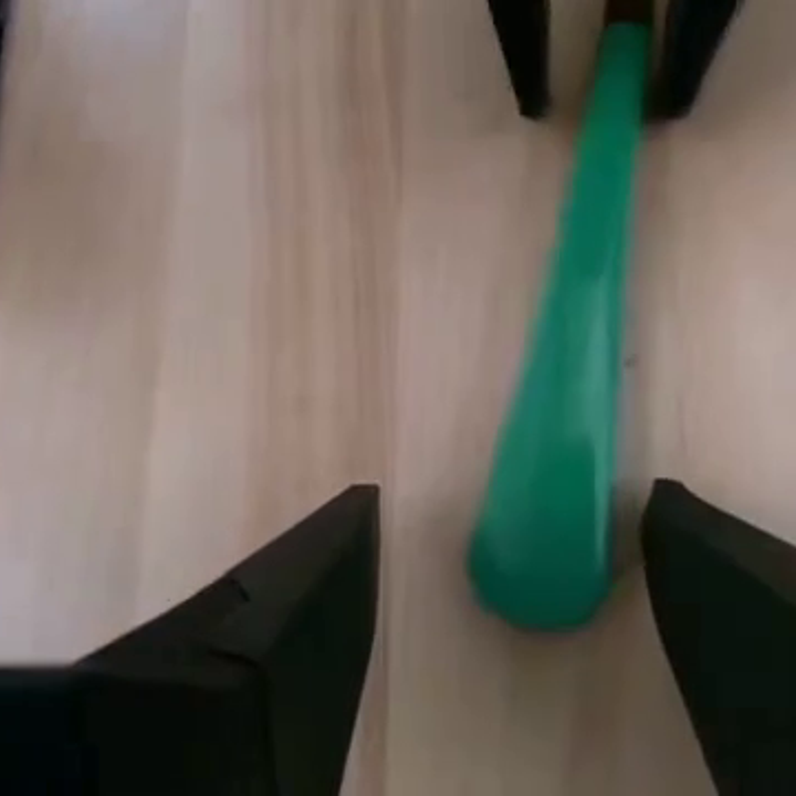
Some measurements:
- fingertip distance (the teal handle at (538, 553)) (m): 0.006
